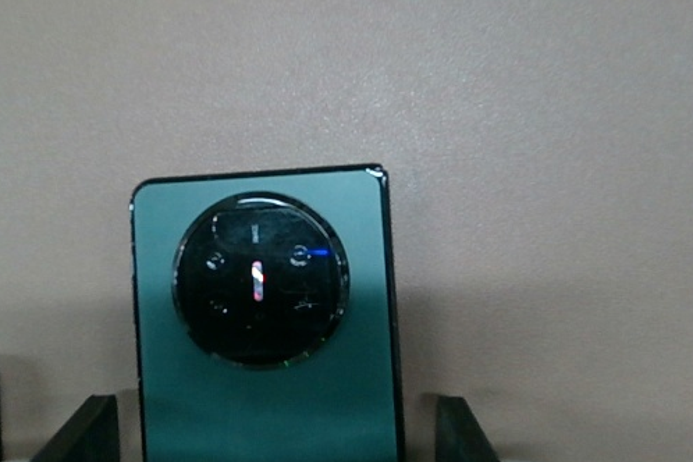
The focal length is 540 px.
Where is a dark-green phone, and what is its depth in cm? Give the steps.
Position in the image: (267, 423)
Opposite edges: (138, 362), (397, 347)
Size in pixels = sqrt((397 - 138)^2 + (362 - 347)^2) = 259 px
Actual size: about 6.8 cm
Distance from the camera = focal length * actual size / size in pixels = 540 * 6.8 / 259 = 14.2 cm
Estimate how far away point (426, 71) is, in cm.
15.7
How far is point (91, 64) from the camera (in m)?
0.16
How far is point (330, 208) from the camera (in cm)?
14.0
